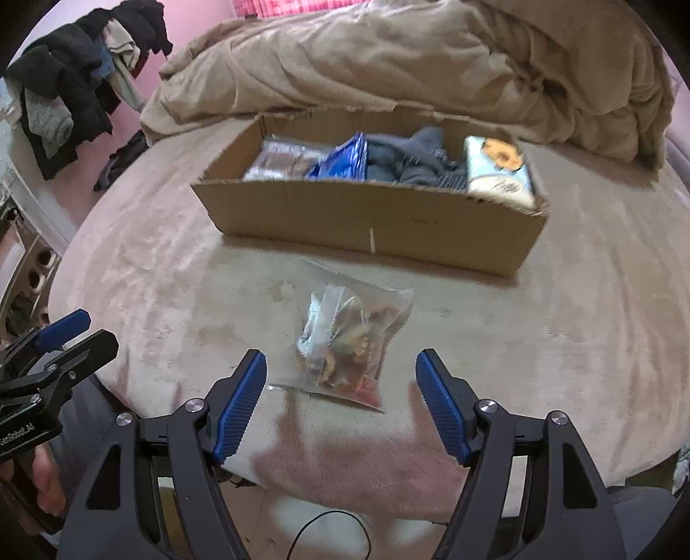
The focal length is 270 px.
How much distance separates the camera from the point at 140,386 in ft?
0.573

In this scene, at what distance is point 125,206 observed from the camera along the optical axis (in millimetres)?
327

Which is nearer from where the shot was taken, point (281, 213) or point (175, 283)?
point (281, 213)

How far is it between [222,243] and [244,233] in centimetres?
2.9

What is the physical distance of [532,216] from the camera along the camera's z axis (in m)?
0.119

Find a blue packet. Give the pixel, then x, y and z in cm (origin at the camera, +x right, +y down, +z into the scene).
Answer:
[345,161], at (0.3, -8.8, 18.0)

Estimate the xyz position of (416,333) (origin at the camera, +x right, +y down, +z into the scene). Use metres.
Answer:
(0.049, 0.032, 0.165)

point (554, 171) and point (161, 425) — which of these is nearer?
point (161, 425)

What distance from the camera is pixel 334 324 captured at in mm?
142

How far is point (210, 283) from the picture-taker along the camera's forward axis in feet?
0.681

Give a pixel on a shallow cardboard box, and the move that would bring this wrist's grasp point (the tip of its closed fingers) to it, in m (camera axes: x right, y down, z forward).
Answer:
(370, 224), offset (0.018, -0.074, 0.039)

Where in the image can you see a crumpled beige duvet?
(410, 56)

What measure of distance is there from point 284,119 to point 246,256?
14.8 cm

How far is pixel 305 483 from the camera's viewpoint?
5.26 inches

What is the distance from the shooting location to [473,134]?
191mm

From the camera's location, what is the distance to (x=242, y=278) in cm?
20.4

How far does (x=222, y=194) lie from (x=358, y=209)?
0.335 ft

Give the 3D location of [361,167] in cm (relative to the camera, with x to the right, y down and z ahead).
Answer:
(1.5, -8.4, 17.9)

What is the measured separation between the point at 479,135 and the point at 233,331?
10.44 inches

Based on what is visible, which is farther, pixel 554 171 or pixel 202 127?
pixel 202 127

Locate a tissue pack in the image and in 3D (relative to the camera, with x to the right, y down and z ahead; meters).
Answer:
(497, 170), at (0.103, -0.073, 0.141)
